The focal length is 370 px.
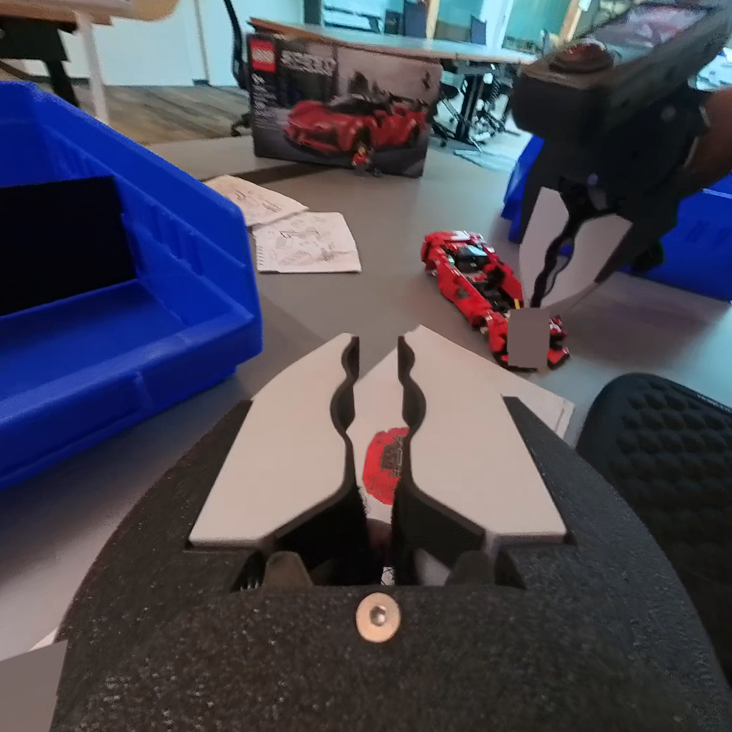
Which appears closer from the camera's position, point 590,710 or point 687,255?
point 590,710

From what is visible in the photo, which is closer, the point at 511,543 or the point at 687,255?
the point at 511,543

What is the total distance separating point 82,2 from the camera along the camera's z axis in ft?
1.098

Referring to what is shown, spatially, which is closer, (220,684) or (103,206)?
(220,684)

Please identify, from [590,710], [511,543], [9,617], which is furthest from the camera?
[9,617]

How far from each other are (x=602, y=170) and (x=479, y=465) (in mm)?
225

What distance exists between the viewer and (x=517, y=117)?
6.50 inches

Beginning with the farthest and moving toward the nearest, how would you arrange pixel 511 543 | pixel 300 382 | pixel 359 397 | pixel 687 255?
1. pixel 687 255
2. pixel 359 397
3. pixel 300 382
4. pixel 511 543

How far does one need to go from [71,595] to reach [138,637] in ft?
0.431

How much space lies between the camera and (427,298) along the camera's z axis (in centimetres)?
32.9

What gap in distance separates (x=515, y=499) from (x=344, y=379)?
0.173ft

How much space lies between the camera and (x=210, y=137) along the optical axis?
2864 mm

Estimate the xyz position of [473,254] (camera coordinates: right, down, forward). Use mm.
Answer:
(101, -104, 337)

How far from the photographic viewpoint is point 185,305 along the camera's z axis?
248 millimetres

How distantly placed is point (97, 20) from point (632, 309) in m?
1.738

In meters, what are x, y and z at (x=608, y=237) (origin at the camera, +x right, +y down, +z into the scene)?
(0.153, -0.080, 0.223)

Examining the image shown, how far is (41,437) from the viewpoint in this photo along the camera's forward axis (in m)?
0.148

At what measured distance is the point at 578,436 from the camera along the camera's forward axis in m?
0.232

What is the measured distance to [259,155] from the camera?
56.1cm

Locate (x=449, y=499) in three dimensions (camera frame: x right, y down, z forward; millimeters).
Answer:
(16, 25, 69)

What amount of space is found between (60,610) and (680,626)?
189mm

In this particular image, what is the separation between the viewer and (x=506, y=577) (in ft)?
0.201

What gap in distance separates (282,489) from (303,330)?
213 millimetres
